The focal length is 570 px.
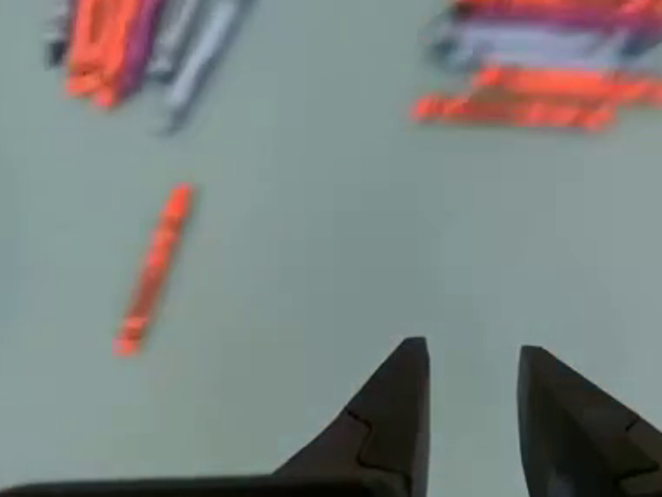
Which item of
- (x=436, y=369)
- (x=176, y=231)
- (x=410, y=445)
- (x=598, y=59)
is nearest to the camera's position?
(x=410, y=445)

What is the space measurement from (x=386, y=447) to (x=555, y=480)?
30 mm

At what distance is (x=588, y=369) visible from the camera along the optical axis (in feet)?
0.76

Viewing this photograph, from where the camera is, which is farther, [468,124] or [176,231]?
[176,231]

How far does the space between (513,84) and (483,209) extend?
54mm

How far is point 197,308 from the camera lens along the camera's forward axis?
0.29 meters

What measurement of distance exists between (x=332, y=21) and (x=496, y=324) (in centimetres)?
15.5

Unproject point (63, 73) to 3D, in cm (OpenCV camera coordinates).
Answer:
(-13.0, -8.6, 31.0)

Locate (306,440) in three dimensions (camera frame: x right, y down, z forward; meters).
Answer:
(-0.011, 0.094, 0.279)

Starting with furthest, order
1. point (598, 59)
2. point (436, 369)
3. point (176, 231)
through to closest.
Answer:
point (176, 231)
point (436, 369)
point (598, 59)

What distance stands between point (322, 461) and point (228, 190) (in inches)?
9.13

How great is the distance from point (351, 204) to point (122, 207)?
120 mm

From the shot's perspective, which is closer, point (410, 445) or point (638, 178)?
point (410, 445)

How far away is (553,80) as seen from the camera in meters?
0.22

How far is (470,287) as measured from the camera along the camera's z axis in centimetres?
24.9

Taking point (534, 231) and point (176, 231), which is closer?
point (534, 231)

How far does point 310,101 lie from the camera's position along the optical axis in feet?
0.88

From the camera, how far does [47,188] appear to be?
0.32 meters

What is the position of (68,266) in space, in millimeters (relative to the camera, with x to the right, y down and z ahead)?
(-133, 10, 318)

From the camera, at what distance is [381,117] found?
0.844 feet

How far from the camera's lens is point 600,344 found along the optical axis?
0.757ft

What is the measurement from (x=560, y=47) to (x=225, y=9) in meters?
0.15

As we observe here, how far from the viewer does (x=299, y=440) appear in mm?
280
